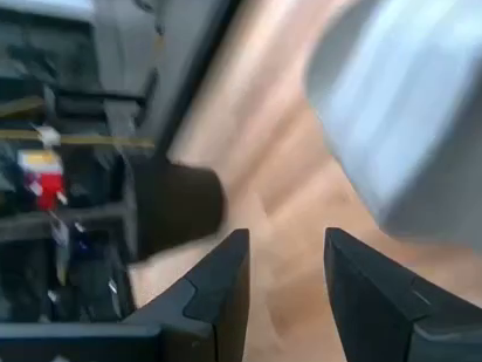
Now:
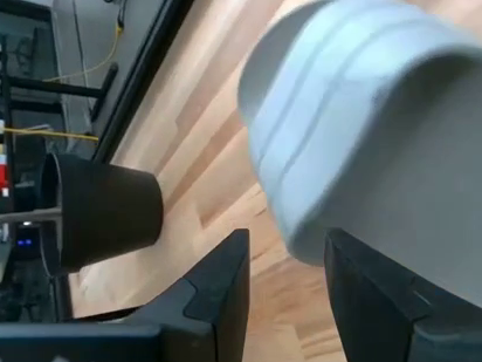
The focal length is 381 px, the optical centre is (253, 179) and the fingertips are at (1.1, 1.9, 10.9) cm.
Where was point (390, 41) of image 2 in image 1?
[481, 8]
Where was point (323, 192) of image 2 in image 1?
[413, 171]
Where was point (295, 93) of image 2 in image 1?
[375, 70]
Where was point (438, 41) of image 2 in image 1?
out of view
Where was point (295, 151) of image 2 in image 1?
[377, 130]
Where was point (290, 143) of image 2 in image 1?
[372, 122]
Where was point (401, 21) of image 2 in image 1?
out of view
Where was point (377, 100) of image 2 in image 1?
[474, 69]
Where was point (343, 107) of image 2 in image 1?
[434, 80]
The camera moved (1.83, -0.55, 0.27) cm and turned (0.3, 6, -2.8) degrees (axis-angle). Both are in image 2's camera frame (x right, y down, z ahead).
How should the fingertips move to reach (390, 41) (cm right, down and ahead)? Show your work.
Same point in image 1: (481, 8)
Lens distortion: small
Corrected for the turn = (481, 8) rotated by (-0.3, -6, 2.8) degrees = (437, 29)
Shift in x = 437 - 390 = 47 px
Pixels from centre = 437 - 253 = 184 px
Depth = (focal length * move right - pixels from centre * move ahead) / shift = (381 * 1.83 - 184 * 0.27) / 47 = (697.23 - 49.68) / 47 = 647.55 / 47 = 13.8 cm
Right of the camera = (x - centre x) * depth / focal length = (390 - 253) * 13.8 / 381 = 5.0 cm
Down from the camera = (y - centre y) * depth / focal length = (41 - 179) * 13.8 / 381 = -5.0 cm
From the fingertips = (right, down, depth) - fingertips = (5.0, -5.0, 13.8) - (1.1, 1.9, 10.9) = (3.9, -6.9, 2.9) cm
If I closed now, would that point be between the fingertips? no
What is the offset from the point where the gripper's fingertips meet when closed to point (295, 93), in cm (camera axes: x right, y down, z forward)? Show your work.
Same point in image 1: (375, 70)
Lens distortion: small
Corrected for the turn = (375, 70) rotated by (-0.3, -6, 2.8) degrees = (337, 80)
Shift in x = 337 - 295 = 42 px
Pixels from centre = 337 - 253 = 84 px
Depth = (focal length * move right - pixels from centre * move ahead) / shift = (381 * 1.83 - 84 * 0.27) / 42 = (697.23 - 22.68) / 42 = 674.55 / 42 = 16.1 cm
Right of the camera = (x - centre x) * depth / focal length = (295 - 253) * 16.1 / 381 = 1.8 cm
Down from the camera = (y - centre y) * depth / focal length = (93 - 179) * 16.1 / 381 = -3.6 cm
From the fingertips = (right, down, depth) - fingertips = (1.8, -3.6, 16.1) - (1.1, 1.9, 10.9) = (0.7, -5.5, 5.2) cm
If I closed now, would that point be between the fingertips? no
